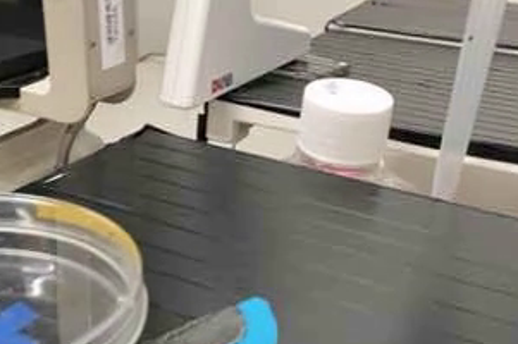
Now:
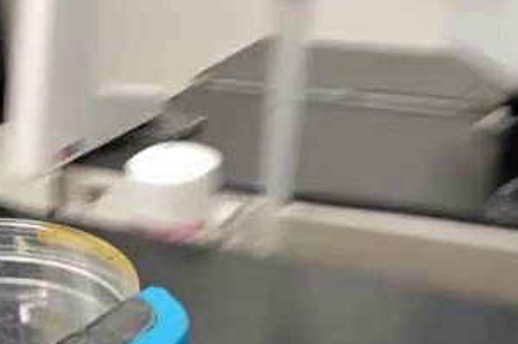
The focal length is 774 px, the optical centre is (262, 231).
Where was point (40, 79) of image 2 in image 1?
[204, 3]
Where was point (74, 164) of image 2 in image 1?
[222, 98]
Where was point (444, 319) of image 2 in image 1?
out of view
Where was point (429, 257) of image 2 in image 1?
out of view
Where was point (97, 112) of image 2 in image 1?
[251, 45]
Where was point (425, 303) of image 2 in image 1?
out of view
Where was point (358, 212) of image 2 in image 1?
out of view
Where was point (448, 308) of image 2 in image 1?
out of view
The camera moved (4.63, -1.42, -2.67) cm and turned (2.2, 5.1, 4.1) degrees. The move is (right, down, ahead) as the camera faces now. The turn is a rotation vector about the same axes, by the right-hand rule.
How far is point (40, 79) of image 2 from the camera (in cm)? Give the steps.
Same point in image 1: (204, 3)
Lens distortion: small
Without the rotation = (204, 3) rotated by (-2.2, -5.1, -4.1) degrees = (120, 40)
Shift in x = 120 - 40 = 80 px
Pixels from centre = 120 - 262 = -142 px
Depth = (focal length * move right - pixels from centre * move ahead) / shift = (774 * 4.63 - (-142) * (-2.67)) / 80 = (3583.62 - 379.14) / 80 = 3204.48 / 80 = 40.1 cm
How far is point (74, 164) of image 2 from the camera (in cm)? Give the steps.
Same point in image 1: (222, 98)
Lens distortion: small
Without the rotation = (222, 98) rotated by (-2.2, -5.1, -4.1) degrees = (144, 133)
Shift in x = 144 - 74 = 70 px
Pixels from centre = 144 - 262 = -118 px
Depth = (focal length * move right - pixels from centre * move ahead) / shift = (774 * 4.63 - (-118) * (-2.67)) / 70 = (3583.62 - 315.06) / 70 = 3268.56 / 70 = 46.7 cm
